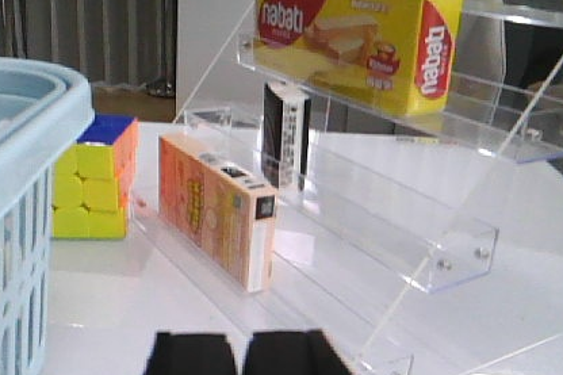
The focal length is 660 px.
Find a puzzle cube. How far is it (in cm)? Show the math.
Position in the image: (96, 175)
Opposite edges: (90, 239), (99, 115)
Span in pixels = √((99 - 90)² + (239 - 115)²) = 124 px
Real span ≈ 11.3 cm
Distance = focal length × real span / span in pixels = 660 × 11.3 / 124 = 60.1 cm
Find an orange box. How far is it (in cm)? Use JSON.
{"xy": [218, 209], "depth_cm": 51.5}
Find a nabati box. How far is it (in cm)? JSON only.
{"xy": [360, 35], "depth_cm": 47.7}
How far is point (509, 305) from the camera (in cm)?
51.9
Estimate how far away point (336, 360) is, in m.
0.101
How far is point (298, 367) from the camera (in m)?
0.102
